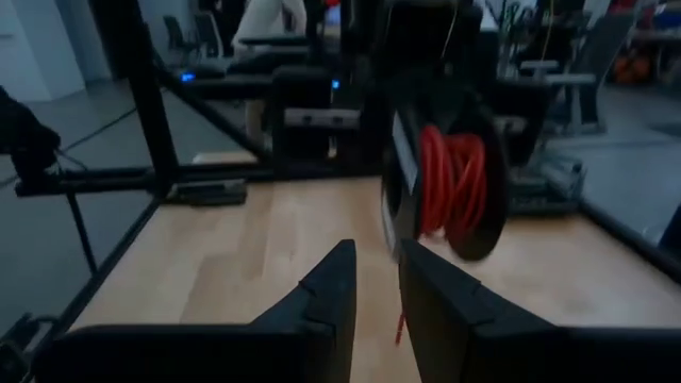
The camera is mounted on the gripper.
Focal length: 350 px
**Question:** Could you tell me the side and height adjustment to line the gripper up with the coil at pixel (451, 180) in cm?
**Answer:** You'd go 4.0 cm to the right and 0.4 cm up.

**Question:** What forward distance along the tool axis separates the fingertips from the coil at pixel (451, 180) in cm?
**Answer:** I'd say 5.9 cm.

